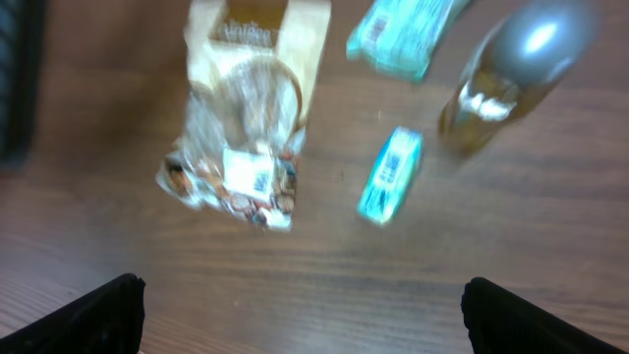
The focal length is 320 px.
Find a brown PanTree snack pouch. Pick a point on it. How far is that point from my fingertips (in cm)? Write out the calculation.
Where the fingertips would meet: pixel (311, 292), depth ≈ 9.5 cm
Brown PanTree snack pouch: pixel (228, 171), depth ≈ 31.2 cm
Forward = object depth − fingertip depth = 31.2 − 9.5 = 21.7 cm
Right of the fingertips ≈ -8.1 cm
Down from the fingertips ≈ -3.8 cm
Distance = √(forward² + right² + down²) = √(21.7² + (-8.1)² + (-3.8)²) = 23.5 cm
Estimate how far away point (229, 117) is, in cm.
31.0
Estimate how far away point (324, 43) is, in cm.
32.3
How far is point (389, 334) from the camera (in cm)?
29.0
